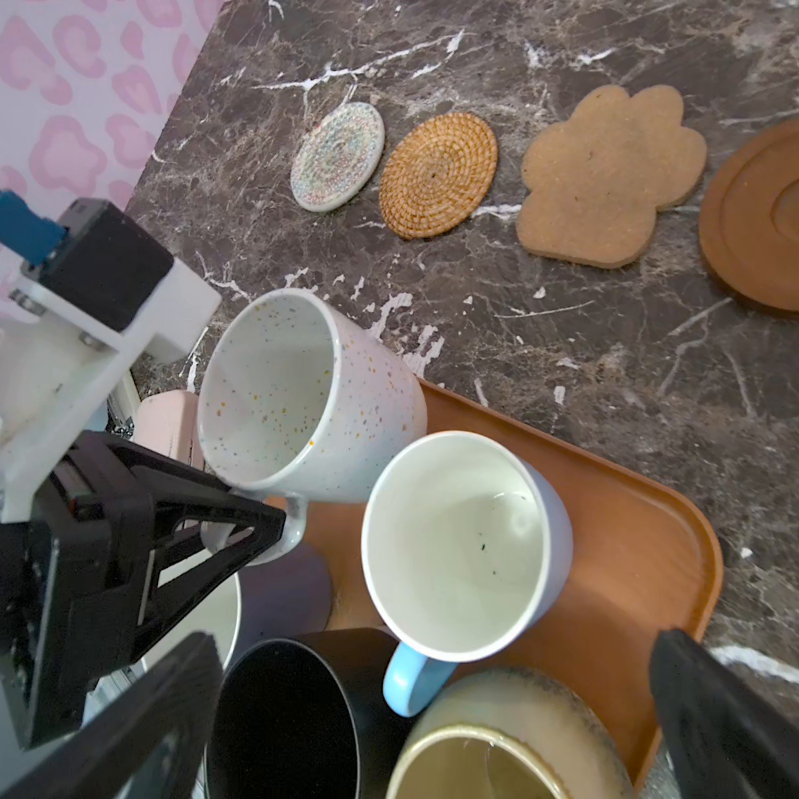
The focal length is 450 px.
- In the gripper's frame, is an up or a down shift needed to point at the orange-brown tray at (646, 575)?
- Down.
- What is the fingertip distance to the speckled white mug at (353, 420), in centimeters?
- 11.4cm.
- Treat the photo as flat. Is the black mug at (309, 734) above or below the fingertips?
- Below.
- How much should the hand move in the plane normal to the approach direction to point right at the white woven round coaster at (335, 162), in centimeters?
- Left 8.5cm, then up 8.5cm.
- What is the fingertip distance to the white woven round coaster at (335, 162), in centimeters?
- 42.5cm.
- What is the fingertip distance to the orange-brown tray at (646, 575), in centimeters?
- 18.4cm.
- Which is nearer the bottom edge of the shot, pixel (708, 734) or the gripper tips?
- Pixel (708, 734).
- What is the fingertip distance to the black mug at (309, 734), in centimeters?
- 19.9cm.
